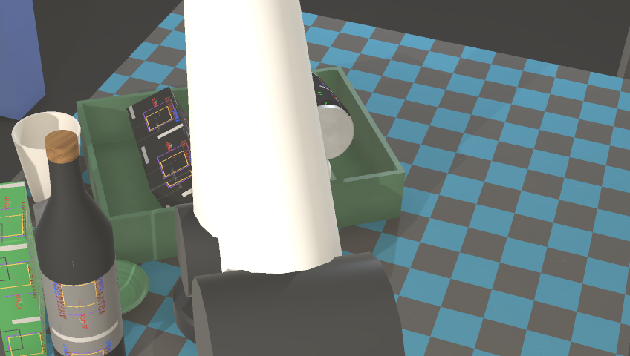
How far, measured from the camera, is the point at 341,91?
1486mm

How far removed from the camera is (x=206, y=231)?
1.086m

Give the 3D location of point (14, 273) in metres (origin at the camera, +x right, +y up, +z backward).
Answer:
(-0.307, -0.098, -1.050)

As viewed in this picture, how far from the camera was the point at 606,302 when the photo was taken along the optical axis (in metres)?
1.242

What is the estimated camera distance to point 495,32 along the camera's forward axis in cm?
306.9

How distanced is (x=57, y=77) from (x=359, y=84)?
4.627ft

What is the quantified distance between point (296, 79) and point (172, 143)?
0.636 m

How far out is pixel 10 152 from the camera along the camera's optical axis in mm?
2507

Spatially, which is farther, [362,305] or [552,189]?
[552,189]

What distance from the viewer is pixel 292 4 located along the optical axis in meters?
0.734

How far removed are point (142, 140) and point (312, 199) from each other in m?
0.724

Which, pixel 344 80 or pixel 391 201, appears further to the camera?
pixel 344 80

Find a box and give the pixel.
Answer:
(164, 147)

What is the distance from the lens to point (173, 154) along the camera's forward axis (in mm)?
1291

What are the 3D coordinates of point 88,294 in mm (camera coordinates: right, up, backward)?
(-227, -117, -1028)

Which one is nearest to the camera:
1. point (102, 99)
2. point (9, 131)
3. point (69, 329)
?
point (69, 329)

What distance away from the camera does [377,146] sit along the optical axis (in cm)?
137.3

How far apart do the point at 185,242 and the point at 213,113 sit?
40.8cm
